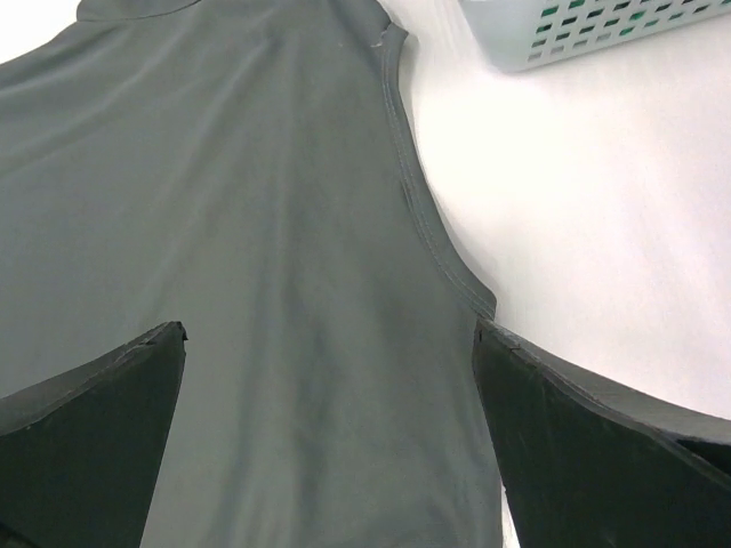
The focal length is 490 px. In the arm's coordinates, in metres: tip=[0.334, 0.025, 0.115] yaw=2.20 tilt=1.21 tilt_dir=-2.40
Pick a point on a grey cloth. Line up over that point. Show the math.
Grey cloth: pixel (163, 174)
Spot straight below the gripper: (389, 370)
Offset right in the image ≈ -0.141 m
Offset up in the image ≈ 0.130 m
Image right, in the arm's axes = (cos(yaw), sin(yaw)) = (cos(2.20), sin(2.20)) = (-0.589, 0.808)
Image up, in the arm's axes = (-sin(yaw), cos(yaw)) = (-0.808, -0.589)
Move = offset right · image right + offset up · image up = -0.141 · (-0.589, 0.808) + 0.130 · (-0.808, -0.589) = (-0.022, -0.190) m
Goal = tip + move = (0.334, 0.025) + (-0.022, -0.190) = (0.312, -0.165) m
Length of the move = √((-0.022)² + (-0.190)²) = 0.191 m
Lined up already (within 0.02 m)? 0.191 ≥ 0.02, so no
